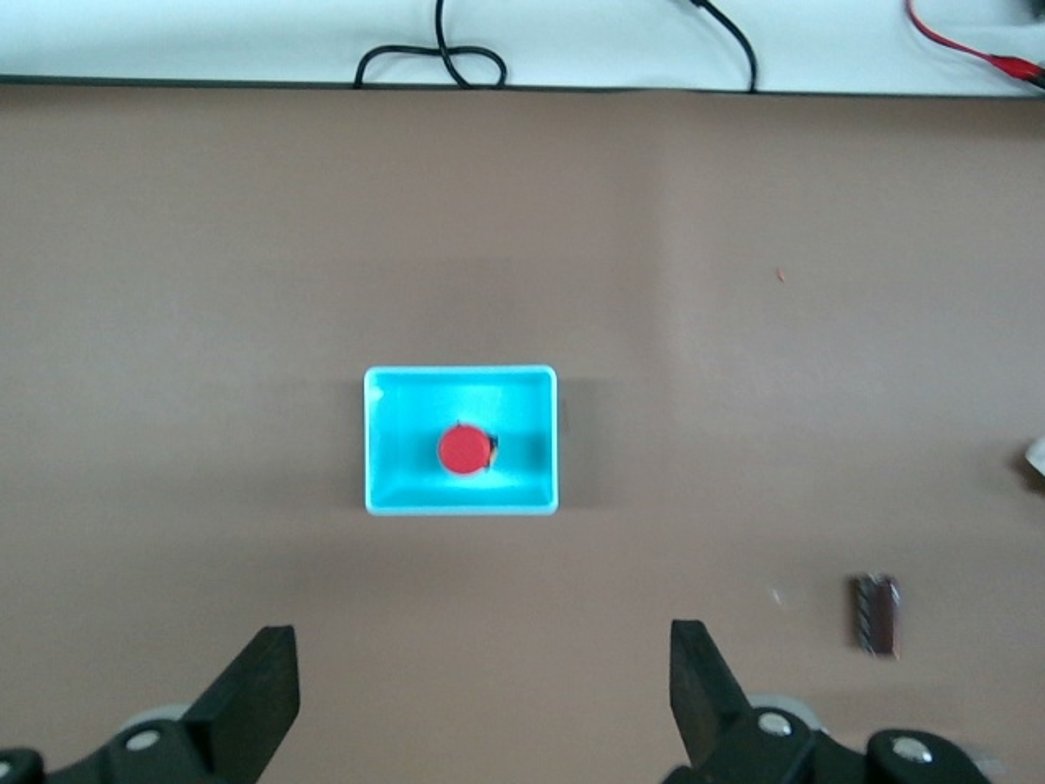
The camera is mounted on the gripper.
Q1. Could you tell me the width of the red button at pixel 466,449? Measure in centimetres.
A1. Around 4.1 cm across.

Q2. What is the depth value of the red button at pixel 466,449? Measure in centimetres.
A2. The red button at pixel 466,449 sits about 46.5 cm away.

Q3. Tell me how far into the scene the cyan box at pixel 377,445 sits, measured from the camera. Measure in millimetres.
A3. 496 mm.

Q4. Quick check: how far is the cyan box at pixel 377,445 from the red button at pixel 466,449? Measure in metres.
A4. Somewhere around 0.079 m.

